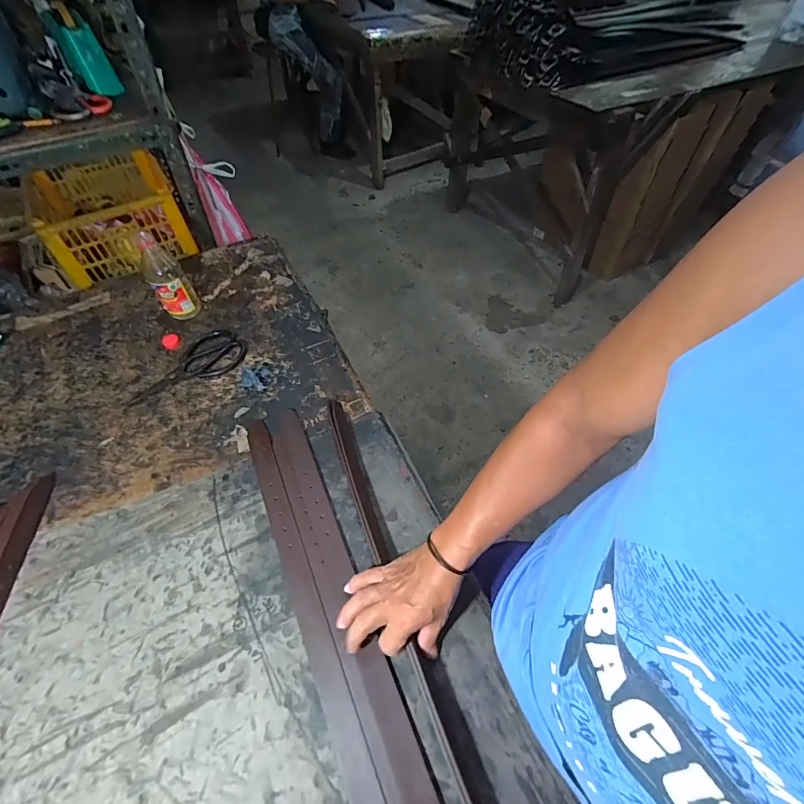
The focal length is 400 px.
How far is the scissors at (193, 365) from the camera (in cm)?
74.8
